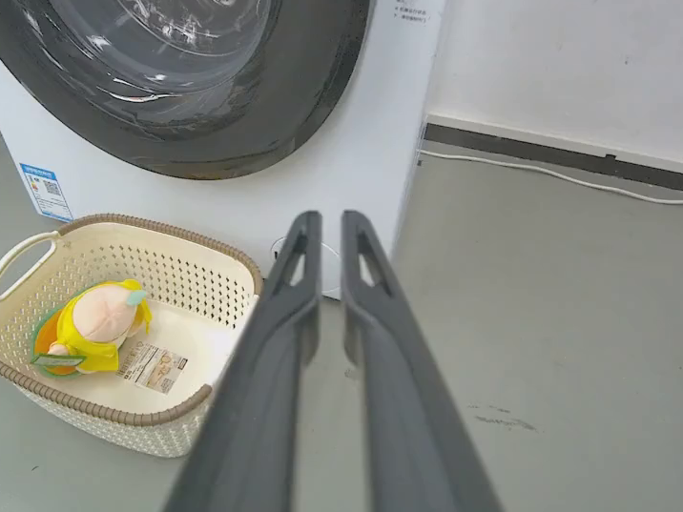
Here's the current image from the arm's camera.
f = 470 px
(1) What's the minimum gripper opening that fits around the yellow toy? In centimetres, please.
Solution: About 9.9cm, judging by the image.
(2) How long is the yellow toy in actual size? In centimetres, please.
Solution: That's around 14.1cm.
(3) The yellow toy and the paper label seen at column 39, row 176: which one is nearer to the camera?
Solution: Going with the yellow toy.
